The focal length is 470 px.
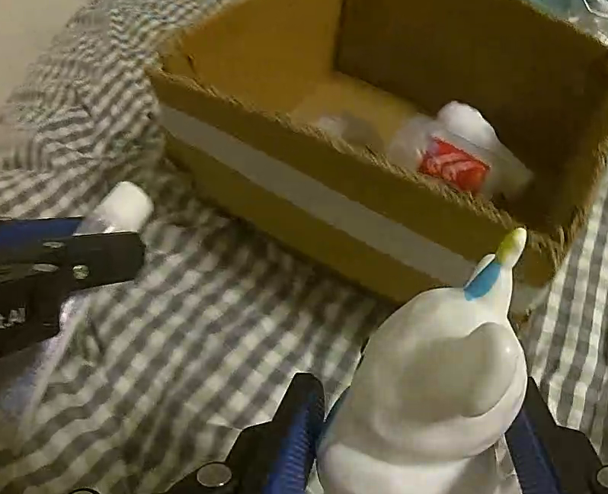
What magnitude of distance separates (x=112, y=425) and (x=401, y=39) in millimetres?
417

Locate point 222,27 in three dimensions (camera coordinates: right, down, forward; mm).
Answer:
(-68, -163, 324)

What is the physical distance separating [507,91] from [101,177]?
1.246 feet

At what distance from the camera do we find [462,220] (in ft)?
0.732

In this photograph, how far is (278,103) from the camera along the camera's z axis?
0.434 m

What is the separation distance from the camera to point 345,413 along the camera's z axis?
0.099 metres

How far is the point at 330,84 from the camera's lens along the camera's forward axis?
48.2cm

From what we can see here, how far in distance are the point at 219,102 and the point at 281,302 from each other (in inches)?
5.52

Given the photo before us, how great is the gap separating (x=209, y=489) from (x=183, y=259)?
279 mm

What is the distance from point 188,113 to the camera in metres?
0.291

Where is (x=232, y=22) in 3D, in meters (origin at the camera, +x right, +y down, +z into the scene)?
(-0.062, -0.169, 0.329)

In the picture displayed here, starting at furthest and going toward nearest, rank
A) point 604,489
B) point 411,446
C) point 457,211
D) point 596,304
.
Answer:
point 596,304 > point 457,211 > point 411,446 > point 604,489

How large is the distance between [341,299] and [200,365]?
0.109 meters

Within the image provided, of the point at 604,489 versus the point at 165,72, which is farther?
the point at 165,72

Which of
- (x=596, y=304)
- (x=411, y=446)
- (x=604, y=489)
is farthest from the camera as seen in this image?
(x=596, y=304)

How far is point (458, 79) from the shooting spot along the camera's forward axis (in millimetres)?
418

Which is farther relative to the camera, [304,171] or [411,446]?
[304,171]

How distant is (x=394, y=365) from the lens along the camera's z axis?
91mm

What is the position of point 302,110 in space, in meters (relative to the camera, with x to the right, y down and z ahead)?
(-0.005, -0.135, 0.457)

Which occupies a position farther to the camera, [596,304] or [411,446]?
[596,304]

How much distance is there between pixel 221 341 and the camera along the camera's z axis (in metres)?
0.301

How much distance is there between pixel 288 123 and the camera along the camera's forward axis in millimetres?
247

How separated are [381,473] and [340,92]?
44.0 centimetres
